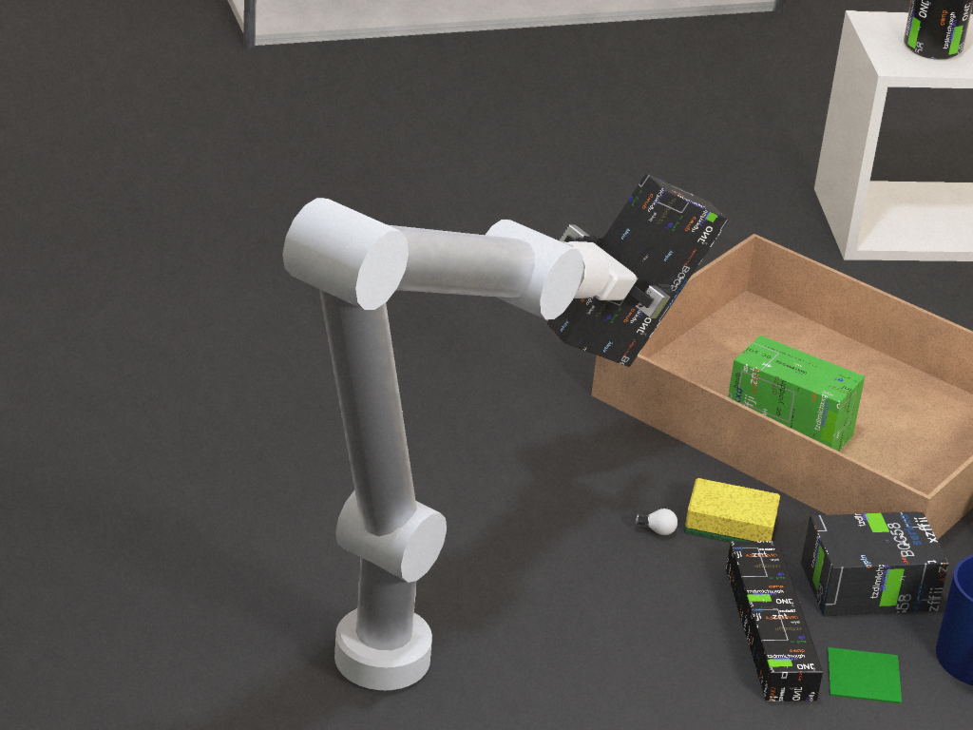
**Question:** I'd like the distance from the camera to the box @ x=873, y=564.
A) 3.96 m
B) 6.94 m
C) 2.26 m
D) 12.15 m
**Answer:** C) 2.26 m

**Question:** Range to the tile @ x=864, y=675?
A) 2.22 m
B) 1.22 m
**Answer:** A) 2.22 m

**Question:** What's the range from the camera to the sponge @ x=731, y=512?
A) 1.52 m
B) 2.36 m
**Answer:** B) 2.36 m

**Question:** Is the spot at x=945, y=500 in excess of 6 m from the lens?
A) Yes
B) No
**Answer:** B) No

**Question:** What's the front-to-back distance from the spot at x=831, y=664 to the spot at x=707, y=308, relative to the camera?
A) 0.85 m
B) 0.47 m
**Answer:** B) 0.47 m

**Question:** Estimate the camera's range to the spot at x=818, y=539.
A) 1.61 m
B) 1.14 m
C) 0.80 m
D) 2.29 m
**Answer:** D) 2.29 m

**Question:** Where along the depth axis is the spot at x=791, y=714, counting from the camera?
A) 1.12 m
B) 0.58 m
C) 0.30 m
D) 2.17 m
**Answer:** D) 2.17 m

